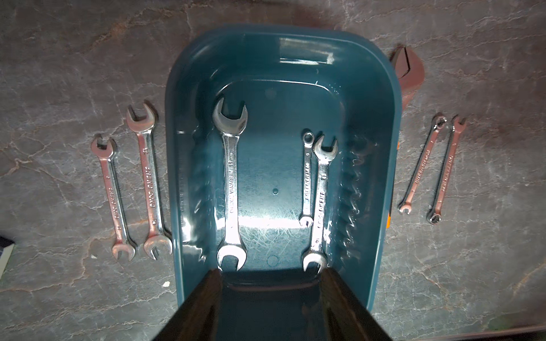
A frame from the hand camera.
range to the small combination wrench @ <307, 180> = 20.6 centimeters
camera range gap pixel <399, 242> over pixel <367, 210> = 6.3 centimeters
